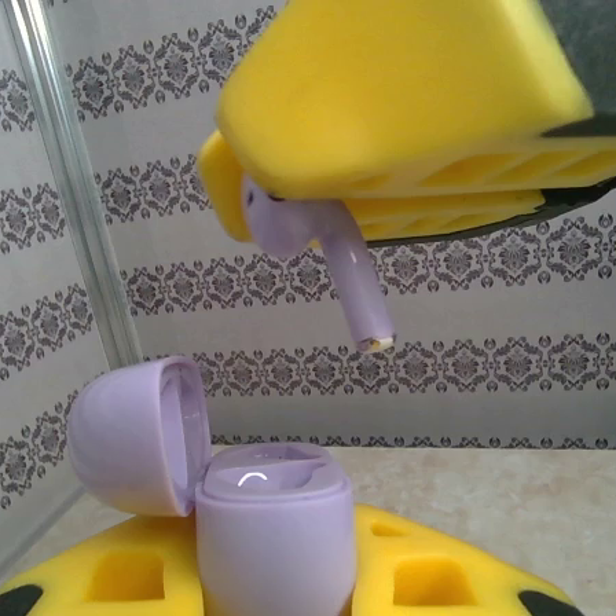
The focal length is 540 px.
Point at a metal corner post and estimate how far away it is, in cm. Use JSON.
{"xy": [72, 179], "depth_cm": 70.7}
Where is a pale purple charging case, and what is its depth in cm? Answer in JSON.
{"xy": [264, 543], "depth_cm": 6.0}
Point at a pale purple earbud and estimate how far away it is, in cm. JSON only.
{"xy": [310, 227], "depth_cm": 7.3}
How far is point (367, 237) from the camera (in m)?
0.099
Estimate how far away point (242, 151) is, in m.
0.067
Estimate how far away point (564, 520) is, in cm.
48.7
